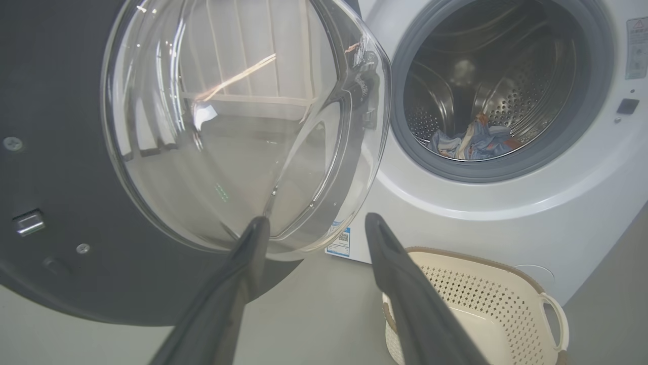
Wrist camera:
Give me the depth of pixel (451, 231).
517 millimetres
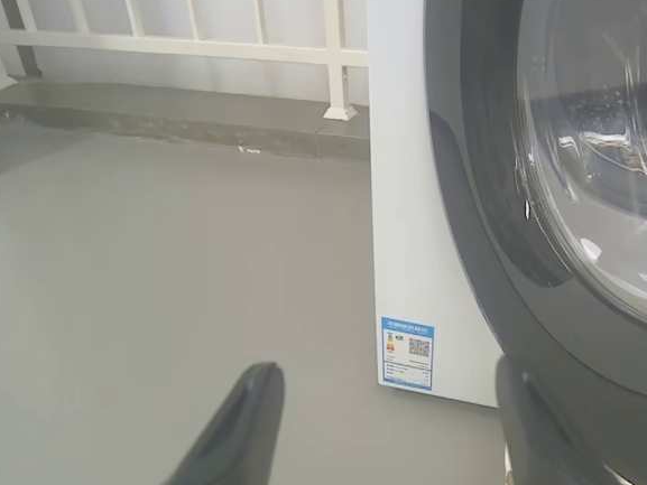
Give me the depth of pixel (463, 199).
490 millimetres
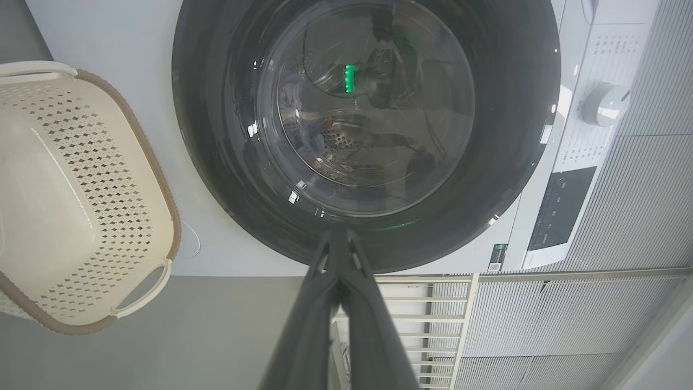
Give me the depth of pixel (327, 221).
404 millimetres
